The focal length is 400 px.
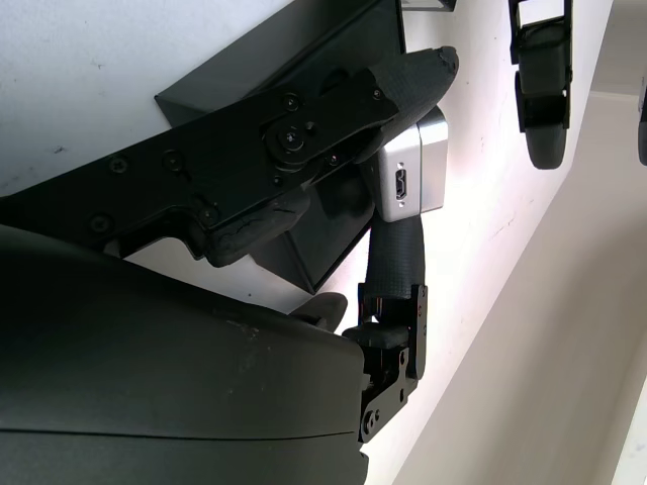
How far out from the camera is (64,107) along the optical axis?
10.9cm

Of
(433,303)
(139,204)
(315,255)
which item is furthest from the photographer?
(433,303)

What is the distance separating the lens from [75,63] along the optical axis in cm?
10.7

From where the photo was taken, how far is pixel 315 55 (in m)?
0.122

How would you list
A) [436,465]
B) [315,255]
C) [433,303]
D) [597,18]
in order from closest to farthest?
[315,255], [433,303], [597,18], [436,465]

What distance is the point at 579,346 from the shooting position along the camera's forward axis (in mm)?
875

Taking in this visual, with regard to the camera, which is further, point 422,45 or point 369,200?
point 422,45

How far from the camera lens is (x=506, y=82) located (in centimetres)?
37.6

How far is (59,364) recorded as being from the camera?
48 millimetres

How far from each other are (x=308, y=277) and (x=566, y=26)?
181 mm

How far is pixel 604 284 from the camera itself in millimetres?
939

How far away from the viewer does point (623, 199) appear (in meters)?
1.030

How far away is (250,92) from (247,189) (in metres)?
0.040

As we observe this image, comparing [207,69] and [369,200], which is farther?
[369,200]

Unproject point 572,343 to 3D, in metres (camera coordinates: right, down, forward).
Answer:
(0.538, 0.223, 0.882)

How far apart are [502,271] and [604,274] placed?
1.538 feet

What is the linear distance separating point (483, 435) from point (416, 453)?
0.597 feet

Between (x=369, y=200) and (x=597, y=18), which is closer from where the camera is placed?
(x=369, y=200)

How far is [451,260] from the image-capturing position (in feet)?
1.402

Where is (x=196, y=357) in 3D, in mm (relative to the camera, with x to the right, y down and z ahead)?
(-21, 18, 62)

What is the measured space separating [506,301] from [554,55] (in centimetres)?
84.3

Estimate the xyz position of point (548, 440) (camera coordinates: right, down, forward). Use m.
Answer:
(0.416, 0.379, 0.758)
